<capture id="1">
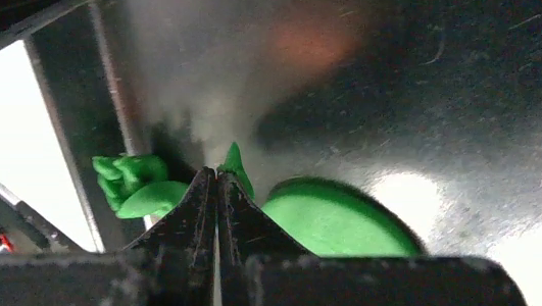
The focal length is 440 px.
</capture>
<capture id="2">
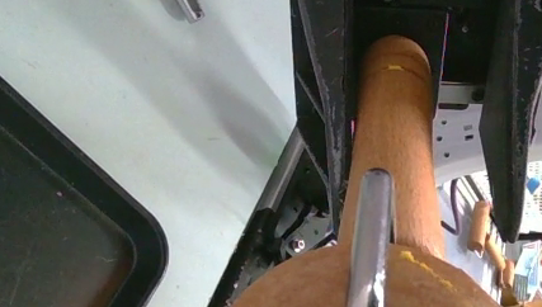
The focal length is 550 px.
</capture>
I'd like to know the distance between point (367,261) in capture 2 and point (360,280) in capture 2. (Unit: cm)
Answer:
0.3 centimeters
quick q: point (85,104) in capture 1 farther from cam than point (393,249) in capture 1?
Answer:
yes
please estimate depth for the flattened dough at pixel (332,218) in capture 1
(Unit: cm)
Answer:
14.1 centimeters
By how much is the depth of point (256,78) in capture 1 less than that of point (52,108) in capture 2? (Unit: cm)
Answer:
32.4 centimeters
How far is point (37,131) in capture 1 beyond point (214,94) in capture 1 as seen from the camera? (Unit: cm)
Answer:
10.3 centimeters
